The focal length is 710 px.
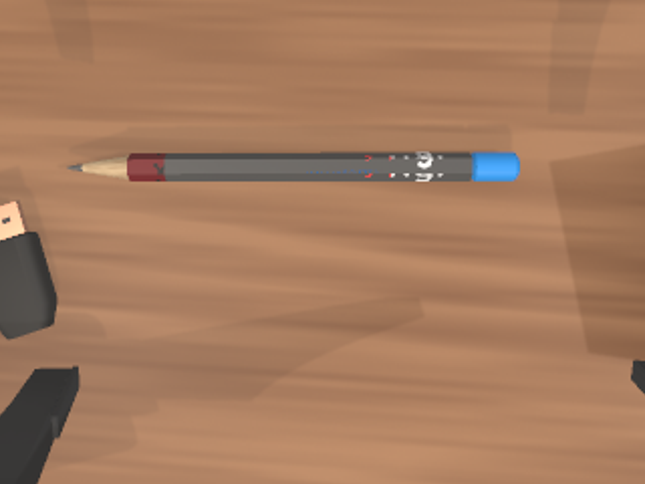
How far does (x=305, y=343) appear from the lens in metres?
0.188

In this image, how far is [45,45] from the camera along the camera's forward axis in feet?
0.604

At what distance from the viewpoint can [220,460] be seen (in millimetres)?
190

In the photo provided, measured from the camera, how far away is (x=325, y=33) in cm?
18.5

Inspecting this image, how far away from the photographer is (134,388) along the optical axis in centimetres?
18.9

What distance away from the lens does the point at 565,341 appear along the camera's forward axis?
189 mm
